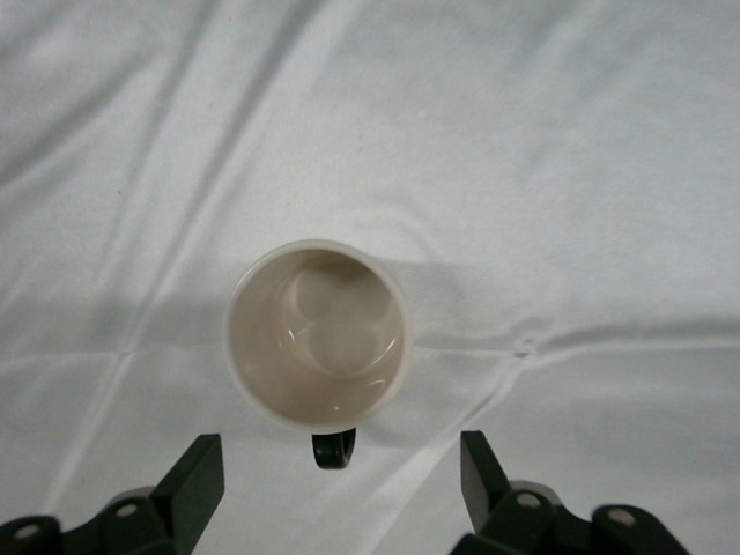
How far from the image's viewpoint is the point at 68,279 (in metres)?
0.33

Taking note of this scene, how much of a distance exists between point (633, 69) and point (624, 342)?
0.563 ft

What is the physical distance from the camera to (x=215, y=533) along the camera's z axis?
321 millimetres

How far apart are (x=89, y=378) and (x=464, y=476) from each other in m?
0.30

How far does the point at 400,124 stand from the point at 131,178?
7.65 inches

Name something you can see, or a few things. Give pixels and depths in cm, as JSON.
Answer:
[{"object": "mug", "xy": [318, 338], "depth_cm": 30.1}]

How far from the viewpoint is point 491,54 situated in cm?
28.7

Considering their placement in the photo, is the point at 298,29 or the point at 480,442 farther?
the point at 298,29

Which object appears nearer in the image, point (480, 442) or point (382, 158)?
point (480, 442)

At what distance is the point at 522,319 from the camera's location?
290 millimetres

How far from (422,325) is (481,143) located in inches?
4.90

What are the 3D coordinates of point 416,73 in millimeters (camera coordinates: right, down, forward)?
(29, -135, 293)

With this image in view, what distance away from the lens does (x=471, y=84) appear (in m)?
0.29

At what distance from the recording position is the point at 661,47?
275 mm

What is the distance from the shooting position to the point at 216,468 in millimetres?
146

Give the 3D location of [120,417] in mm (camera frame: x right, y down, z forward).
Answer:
(-185, 102, 325)

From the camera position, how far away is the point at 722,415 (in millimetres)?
278

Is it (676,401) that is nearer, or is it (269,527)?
(676,401)
